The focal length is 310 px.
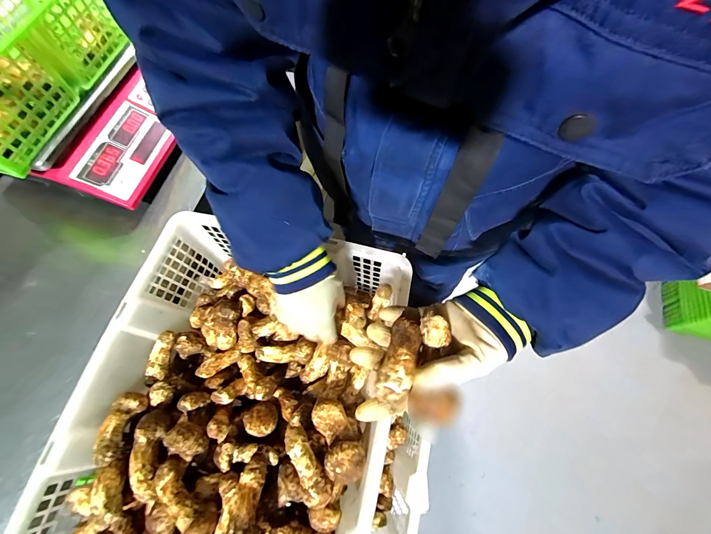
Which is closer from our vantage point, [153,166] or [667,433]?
[153,166]

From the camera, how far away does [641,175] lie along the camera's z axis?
0.502ft

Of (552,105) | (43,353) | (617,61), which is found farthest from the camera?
(43,353)

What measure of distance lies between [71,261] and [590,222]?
0.662 meters

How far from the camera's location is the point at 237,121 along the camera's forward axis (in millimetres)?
277

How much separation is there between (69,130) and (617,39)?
0.617 m

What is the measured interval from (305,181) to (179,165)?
0.363 m

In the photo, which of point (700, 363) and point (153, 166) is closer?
point (153, 166)

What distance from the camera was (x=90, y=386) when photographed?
1.220 feet

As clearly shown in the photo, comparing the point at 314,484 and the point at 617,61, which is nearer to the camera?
the point at 617,61

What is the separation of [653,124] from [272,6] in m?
0.204

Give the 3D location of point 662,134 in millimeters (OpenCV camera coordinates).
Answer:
(143, -62, 144)

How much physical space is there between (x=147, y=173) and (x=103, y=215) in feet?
0.352

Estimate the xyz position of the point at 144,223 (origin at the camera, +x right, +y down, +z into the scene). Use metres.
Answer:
(-0.338, -0.070, 0.492)

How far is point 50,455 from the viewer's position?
0.337 meters

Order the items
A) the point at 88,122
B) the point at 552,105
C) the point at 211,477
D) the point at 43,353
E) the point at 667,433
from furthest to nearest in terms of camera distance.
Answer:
the point at 667,433, the point at 88,122, the point at 43,353, the point at 211,477, the point at 552,105

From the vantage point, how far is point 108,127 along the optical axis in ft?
1.569

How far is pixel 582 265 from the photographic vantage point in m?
0.246

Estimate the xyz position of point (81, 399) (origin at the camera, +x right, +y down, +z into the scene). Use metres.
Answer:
(-0.325, 0.157, 0.364)

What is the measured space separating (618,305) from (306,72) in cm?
38.1

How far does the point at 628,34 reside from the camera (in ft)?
0.390

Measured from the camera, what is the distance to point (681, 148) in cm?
14.1

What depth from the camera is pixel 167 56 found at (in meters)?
0.237
